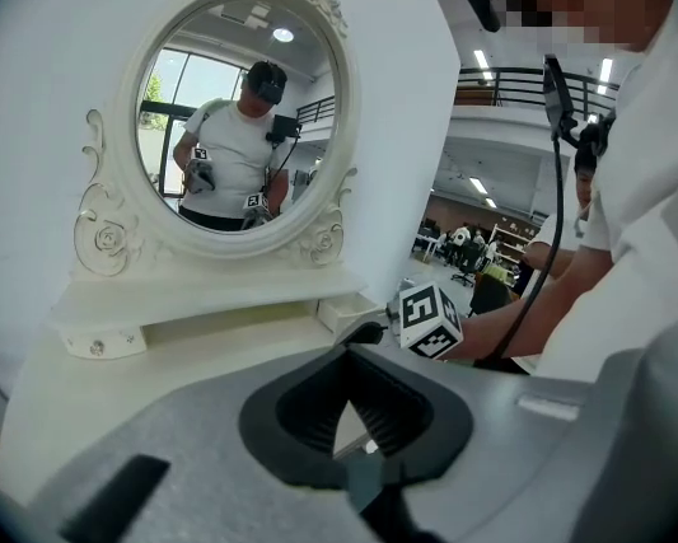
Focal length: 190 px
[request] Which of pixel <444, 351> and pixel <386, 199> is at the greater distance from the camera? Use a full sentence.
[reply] Between pixel <444, 351> and pixel <386, 199>, the one lying at greater depth is pixel <386, 199>.
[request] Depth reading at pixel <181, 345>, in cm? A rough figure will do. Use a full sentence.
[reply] From the viewpoint of this photo, pixel <181, 345> is 33 cm away.
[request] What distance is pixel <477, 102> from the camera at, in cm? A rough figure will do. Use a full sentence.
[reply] Relative to the camera, pixel <477, 102> sits at a depth of 202 cm.
